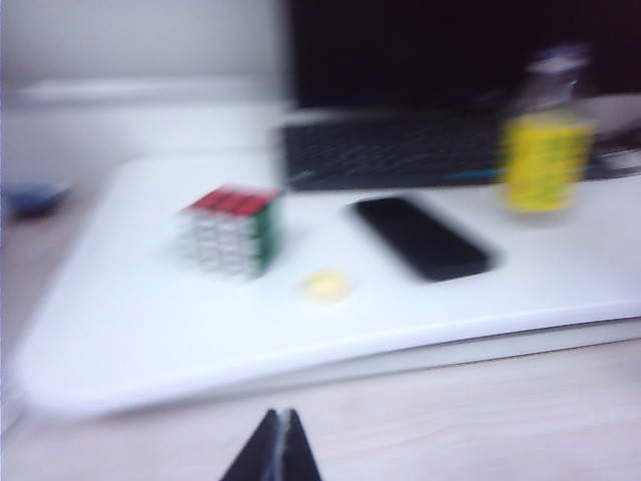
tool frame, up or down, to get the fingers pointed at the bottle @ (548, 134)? down
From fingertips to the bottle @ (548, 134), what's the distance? about 41 centimeters
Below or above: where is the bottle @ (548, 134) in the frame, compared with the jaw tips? above
